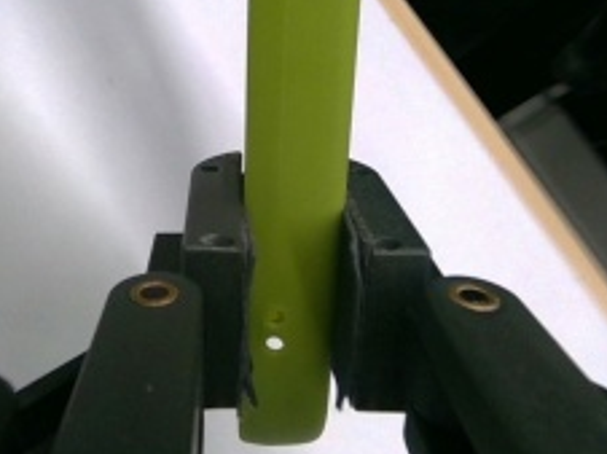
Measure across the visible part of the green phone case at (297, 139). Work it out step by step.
True size ≈ 1.4 cm
Opposite edges: (246, 137), (348, 142)
Size in pixels = √((348 − 246)² + (142 − 137)²) = 102 px
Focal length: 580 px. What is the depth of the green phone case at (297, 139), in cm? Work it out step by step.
Distance from the camera = focal length × true size / size in pixels = 580 × 1.4 / 102 = 8.0 cm
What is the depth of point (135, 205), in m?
0.188
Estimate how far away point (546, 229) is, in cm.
41.5
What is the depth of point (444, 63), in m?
0.454
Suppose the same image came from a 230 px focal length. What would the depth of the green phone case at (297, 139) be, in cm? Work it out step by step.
Distance from the camera = focal length × true size / size in pixels = 230 × 1.4 / 102 = 3.2 cm
